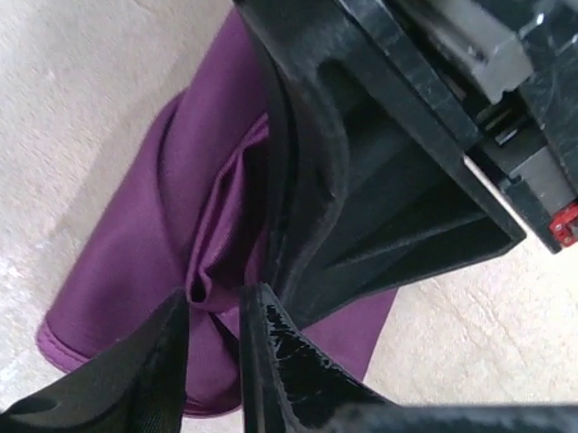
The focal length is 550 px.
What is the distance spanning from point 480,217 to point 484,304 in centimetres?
10.2

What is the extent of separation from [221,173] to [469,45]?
0.354ft

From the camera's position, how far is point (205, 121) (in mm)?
166

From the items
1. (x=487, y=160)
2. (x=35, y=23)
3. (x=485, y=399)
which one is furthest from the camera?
(x=485, y=399)

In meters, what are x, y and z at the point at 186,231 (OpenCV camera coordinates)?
(-0.033, 0.005, 0.172)

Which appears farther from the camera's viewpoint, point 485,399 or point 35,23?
point 485,399

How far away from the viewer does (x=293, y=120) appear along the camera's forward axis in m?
0.125

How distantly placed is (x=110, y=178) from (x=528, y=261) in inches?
6.60

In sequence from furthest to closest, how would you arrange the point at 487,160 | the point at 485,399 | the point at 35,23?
the point at 485,399 > the point at 35,23 > the point at 487,160

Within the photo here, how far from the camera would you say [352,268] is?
16.0 cm

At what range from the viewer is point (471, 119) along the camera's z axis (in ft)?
0.346

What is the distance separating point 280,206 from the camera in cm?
14.7

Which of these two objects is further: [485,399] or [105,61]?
[485,399]

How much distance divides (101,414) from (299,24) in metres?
0.060

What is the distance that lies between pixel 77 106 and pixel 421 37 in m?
0.113

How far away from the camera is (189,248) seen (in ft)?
0.568

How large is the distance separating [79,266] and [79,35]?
0.070 meters

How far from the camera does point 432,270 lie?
160mm

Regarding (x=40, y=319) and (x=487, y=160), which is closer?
(x=487, y=160)

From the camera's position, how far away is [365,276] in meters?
0.167

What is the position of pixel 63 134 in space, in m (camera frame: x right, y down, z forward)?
(-0.069, -0.025, 0.161)

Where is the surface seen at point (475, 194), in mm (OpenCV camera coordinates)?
(41, -5, 125)

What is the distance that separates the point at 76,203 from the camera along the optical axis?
0.547ft
